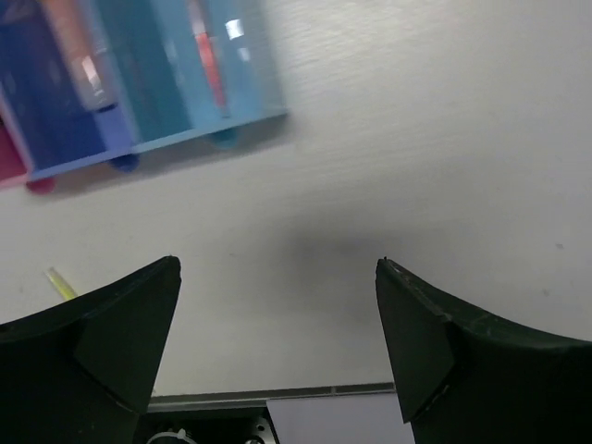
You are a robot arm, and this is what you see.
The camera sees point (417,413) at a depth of 0.100 m.
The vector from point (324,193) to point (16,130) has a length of 0.195 m.
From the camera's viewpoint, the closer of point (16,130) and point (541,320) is point (16,130).
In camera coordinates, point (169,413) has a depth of 0.356 m.
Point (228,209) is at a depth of 0.278 m.
